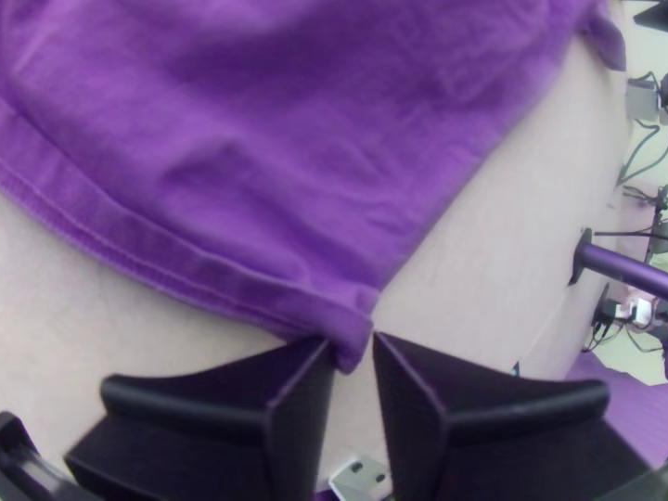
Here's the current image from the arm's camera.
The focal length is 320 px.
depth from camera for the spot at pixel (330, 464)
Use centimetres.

~15.4 centimetres

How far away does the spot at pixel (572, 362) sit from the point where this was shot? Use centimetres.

~48.0 centimetres

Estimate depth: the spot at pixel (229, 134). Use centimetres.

~8.2 centimetres

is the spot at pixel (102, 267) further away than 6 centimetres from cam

Yes

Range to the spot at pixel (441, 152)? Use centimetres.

~12.6 centimetres

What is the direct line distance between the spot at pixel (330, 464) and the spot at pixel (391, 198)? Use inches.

~5.8 inches

